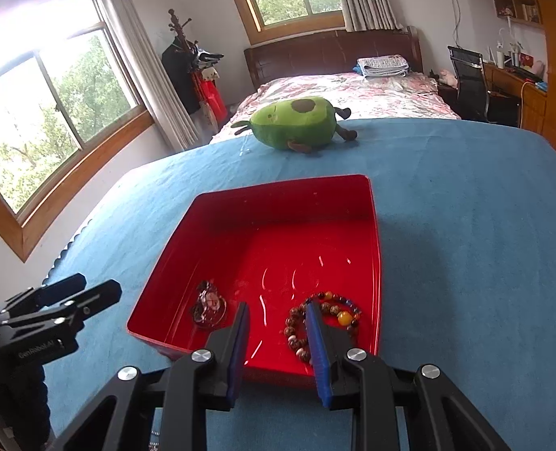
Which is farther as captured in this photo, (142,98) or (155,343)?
(142,98)

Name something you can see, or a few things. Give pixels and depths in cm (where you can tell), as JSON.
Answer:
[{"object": "green avocado plush", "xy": [298, 125], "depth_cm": 45.6}, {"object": "beaded bracelet", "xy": [334, 313]}, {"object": "red tray", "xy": [371, 221]}]

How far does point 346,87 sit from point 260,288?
2.03 m

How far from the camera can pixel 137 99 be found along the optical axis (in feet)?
5.35

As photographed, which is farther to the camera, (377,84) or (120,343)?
(377,84)

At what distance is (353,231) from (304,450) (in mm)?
260

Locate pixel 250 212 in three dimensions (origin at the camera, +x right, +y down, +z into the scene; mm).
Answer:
(-41, -18, 362)

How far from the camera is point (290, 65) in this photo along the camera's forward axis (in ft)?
7.18

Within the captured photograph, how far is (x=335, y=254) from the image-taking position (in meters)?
0.29

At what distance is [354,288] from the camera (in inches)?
10.00

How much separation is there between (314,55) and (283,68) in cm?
35.7

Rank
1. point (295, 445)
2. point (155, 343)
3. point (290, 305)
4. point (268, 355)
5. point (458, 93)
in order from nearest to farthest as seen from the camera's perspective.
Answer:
point (295, 445)
point (155, 343)
point (268, 355)
point (290, 305)
point (458, 93)

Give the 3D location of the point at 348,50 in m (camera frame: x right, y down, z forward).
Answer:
(0.685, -1.740, 1.927)

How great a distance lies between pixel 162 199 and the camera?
1.793 ft

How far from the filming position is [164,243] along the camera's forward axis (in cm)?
41.2

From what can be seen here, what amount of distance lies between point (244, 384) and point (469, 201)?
0.38m

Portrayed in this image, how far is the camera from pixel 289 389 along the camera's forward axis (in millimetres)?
195

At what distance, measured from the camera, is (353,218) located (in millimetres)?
325
